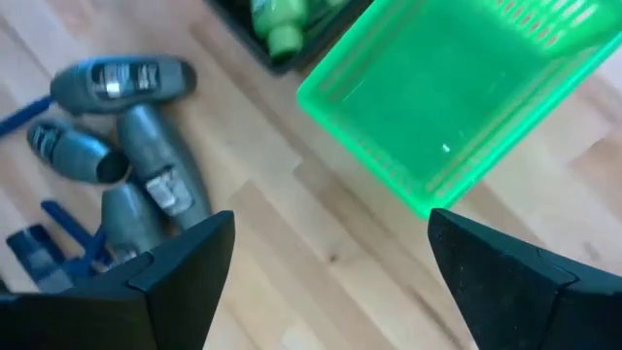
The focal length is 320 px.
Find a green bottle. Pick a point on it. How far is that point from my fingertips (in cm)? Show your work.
Where the fingertips would meet: at (339, 227), depth: about 10.9 cm
Green bottle: at (279, 15), depth: about 19.9 cm
Forward = object depth - fingertip depth = 19.9 - 10.9 = 9.0 cm
Right of the fingertips: about -2.9 cm
Down from the fingertips: about -11.9 cm
Straight-line distance = sqrt(forward^2 + right^2 + down^2) = sqrt(9.0^2 + (-2.9)^2 + (-11.9)^2) = 15.2 cm
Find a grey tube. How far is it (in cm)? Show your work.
Pixel: (152, 142)
Edges: (140, 179), (189, 152)
Size in the image = sqrt((189 - 140)^2 + (179 - 152)^2) = 56 px
Real size: about 4.2 cm
Distance = focal length * real size / size in the image = 320 * 4.2 / 56 = 24.0 cm
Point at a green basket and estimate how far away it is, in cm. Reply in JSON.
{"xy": [445, 73], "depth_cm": 22.9}
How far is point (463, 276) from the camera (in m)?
0.09
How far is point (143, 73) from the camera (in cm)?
25.1
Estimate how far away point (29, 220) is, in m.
0.31
